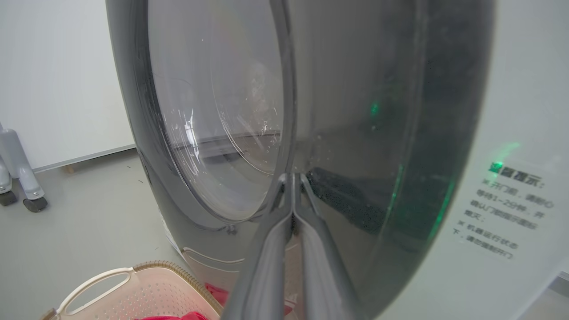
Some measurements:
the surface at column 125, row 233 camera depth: 68 cm
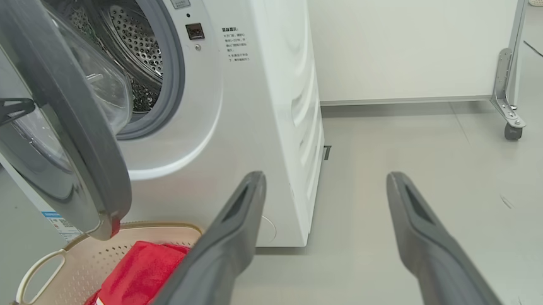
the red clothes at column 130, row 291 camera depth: 54 cm
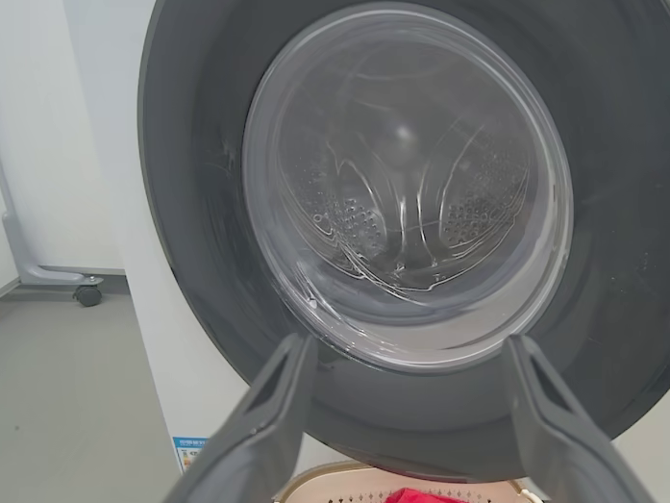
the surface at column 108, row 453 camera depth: 71 cm
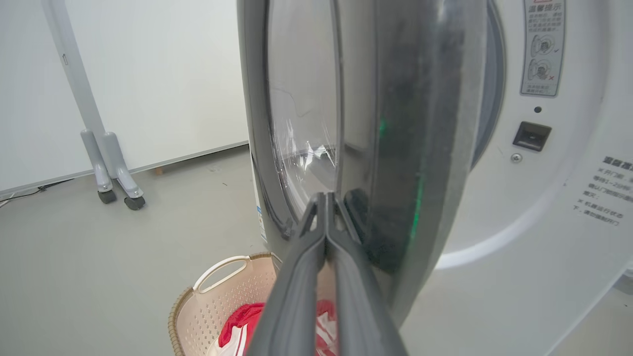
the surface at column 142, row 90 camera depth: 86 cm
